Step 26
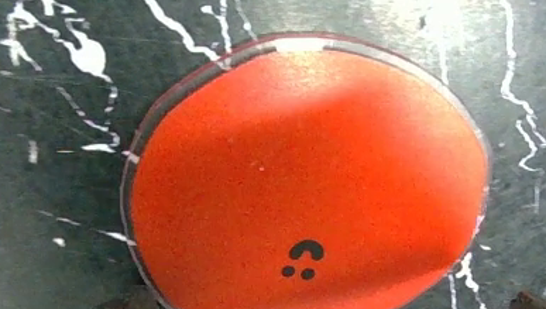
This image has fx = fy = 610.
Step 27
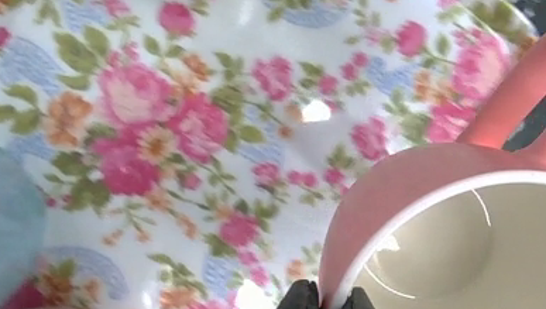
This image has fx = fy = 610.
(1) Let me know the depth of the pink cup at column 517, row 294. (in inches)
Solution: approx. 7.0 inches
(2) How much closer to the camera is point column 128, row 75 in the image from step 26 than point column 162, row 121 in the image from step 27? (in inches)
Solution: 6.3 inches
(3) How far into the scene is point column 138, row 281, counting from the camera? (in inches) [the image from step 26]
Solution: approx. 5.9 inches
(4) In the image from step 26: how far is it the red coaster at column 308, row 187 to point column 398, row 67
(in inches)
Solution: approx. 1.3 inches
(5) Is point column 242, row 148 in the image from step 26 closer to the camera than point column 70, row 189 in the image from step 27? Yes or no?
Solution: yes
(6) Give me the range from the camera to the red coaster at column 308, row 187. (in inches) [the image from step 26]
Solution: approx. 5.5 inches
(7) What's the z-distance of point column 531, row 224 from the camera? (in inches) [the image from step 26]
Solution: approx. 6.3 inches
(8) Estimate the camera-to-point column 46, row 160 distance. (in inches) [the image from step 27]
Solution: approx. 11.3 inches
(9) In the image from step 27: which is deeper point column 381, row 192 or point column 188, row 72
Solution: point column 188, row 72
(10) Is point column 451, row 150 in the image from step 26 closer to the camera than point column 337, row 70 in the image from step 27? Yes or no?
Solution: yes
